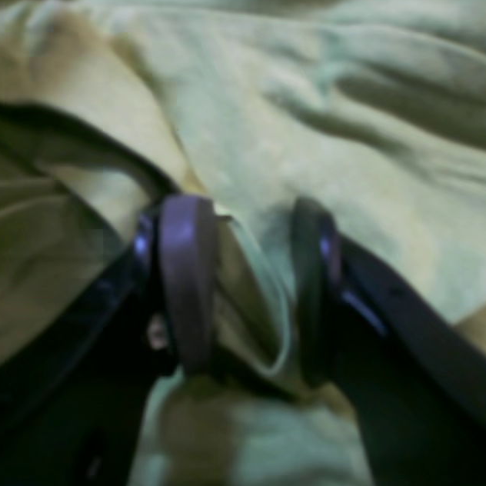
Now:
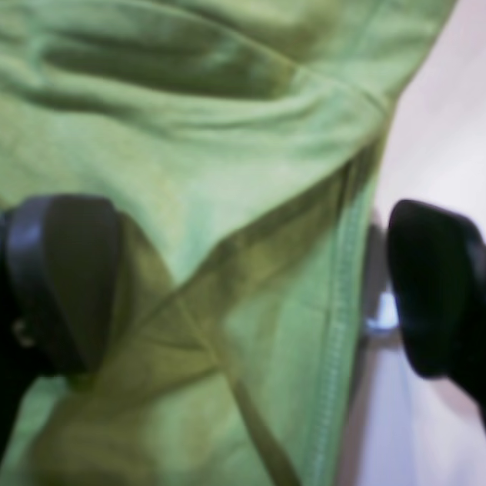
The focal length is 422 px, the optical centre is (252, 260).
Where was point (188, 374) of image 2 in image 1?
hidden
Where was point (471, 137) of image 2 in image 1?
out of view
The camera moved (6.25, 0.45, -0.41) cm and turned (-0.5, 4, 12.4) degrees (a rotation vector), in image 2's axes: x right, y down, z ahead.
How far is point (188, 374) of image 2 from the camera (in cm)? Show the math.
Match in image 1: hidden, so can't triangulate
Depth ≈ 9.6 cm
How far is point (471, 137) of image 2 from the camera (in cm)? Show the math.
Match in image 1: out of view, so can't triangulate
Depth ≈ 11.8 cm
